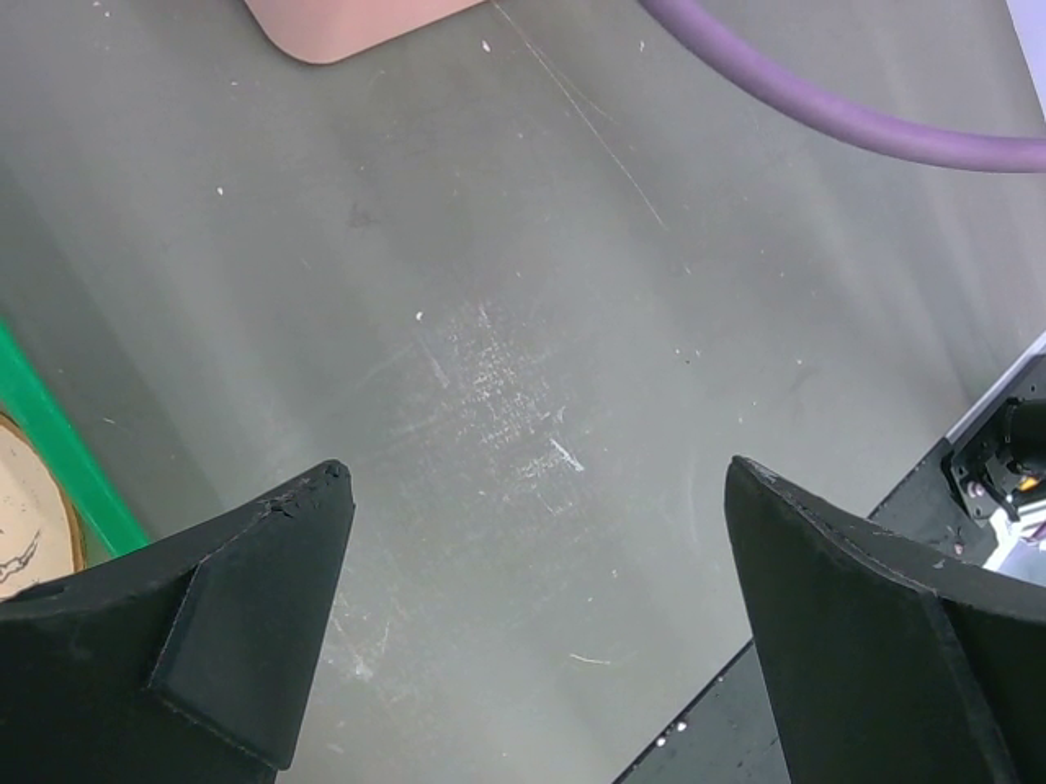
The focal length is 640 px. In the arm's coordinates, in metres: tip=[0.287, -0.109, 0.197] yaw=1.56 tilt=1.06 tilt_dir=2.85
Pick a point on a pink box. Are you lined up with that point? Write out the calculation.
Pink box: at (317, 31)
Where the gripper would land, going straight down: (372, 474)
Offset right in the picture ≈ -0.038 m
Offset up in the picture ≈ 0.212 m
Picture right, in the arm's axes = (cos(yaw), sin(yaw)) = (cos(1.56), sin(1.56)) = (0.011, 1.000)
Picture up, in the arm's axes = (-sin(yaw), cos(yaw)) = (-1.000, 0.011)
Move = offset right · picture right + offset up · picture up = -0.038 · (0.011, 1.000) + 0.212 · (-1.000, 0.011) = (-0.212, -0.036) m
Target = tip + move = (0.287, -0.109) + (-0.212, -0.036) = (0.075, -0.145) m
Distance to move = √((-0.212)² + (-0.036)²) = 0.215 m
Lined up (within 0.02 m)? 0.215 ≥ 0.02, so no
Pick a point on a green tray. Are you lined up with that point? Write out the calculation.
Green tray: at (26, 399)
Where the gripper would land, going straight down: (372, 474)
Offset right in the picture ≈ -0.126 m
Offset up in the picture ≈ 0.024 m
Picture right, in the arm's axes = (cos(yaw), sin(yaw)) = (cos(1.56), sin(1.56)) = (0.011, 1.000)
Picture up, in the arm's axes = (-sin(yaw), cos(yaw)) = (-1.000, 0.011)
Move = offset right · picture right + offset up · picture up = -0.126 · (0.011, 1.000) + 0.024 · (-1.000, 0.011) = (-0.025, -0.126) m
Target = tip + move = (0.287, -0.109) + (-0.025, -0.126) = (0.262, -0.235) m
Distance to move = √((-0.025)² + (-0.126)²) = 0.128 m
Lined up (within 0.02 m)? 0.128 ≥ 0.02, so no
